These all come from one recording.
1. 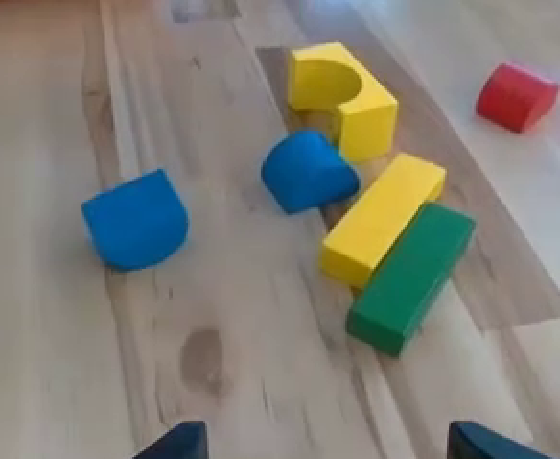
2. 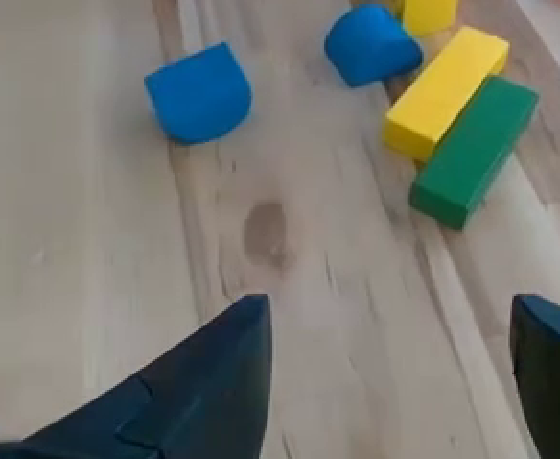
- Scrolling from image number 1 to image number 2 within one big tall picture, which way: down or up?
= down
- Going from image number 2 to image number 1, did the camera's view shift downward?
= no
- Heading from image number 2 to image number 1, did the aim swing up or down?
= up
